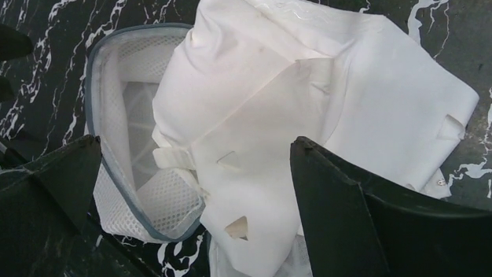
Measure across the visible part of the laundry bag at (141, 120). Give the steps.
True span ≈ 17.6 cm
Edges: (135, 27), (150, 241)
Span in pixels = √((150 - 135)² + (241 - 27)²) = 215 px
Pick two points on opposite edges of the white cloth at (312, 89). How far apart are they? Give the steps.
True span ≈ 20.2 cm
Edges: (202, 223), (374, 16)
Span in pixels = √((374 - 202)² + (223 - 16)²) = 269 px
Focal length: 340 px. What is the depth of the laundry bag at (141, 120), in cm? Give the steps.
Distance from the camera = focal length · true span / span in pixels = 340 · 17.6 / 215 = 27.8 cm
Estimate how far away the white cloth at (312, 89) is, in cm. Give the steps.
Distance from the camera = focal length · true span / span in pixels = 340 · 20.2 / 269 = 25.5 cm
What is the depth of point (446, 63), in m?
0.230
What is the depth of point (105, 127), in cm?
27.9
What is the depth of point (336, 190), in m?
0.096
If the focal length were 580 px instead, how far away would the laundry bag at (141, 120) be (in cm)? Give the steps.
Distance from the camera = focal length · true span / span in pixels = 580 · 17.6 / 215 = 47.5 cm
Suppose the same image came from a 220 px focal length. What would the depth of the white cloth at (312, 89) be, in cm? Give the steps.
Distance from the camera = focal length · true span / span in pixels = 220 · 20.2 / 269 = 16.5 cm
